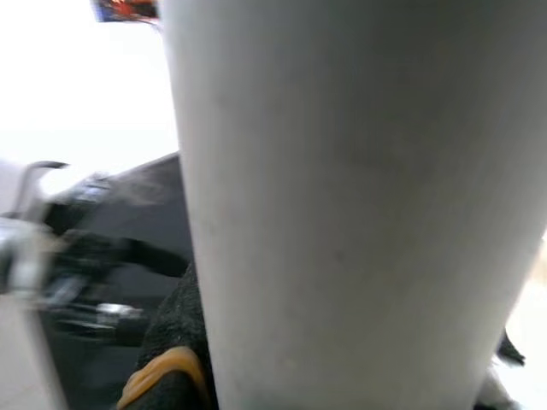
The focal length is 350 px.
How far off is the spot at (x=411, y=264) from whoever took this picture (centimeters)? Approx. 4.4 cm
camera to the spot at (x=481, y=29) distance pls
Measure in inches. Approx. 1.4 in
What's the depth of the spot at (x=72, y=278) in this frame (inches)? Approx. 10.2 in
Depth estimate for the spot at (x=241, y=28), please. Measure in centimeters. Approx. 3.8 cm
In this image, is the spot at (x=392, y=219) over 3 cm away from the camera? Yes
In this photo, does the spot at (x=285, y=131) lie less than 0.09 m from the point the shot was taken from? Yes
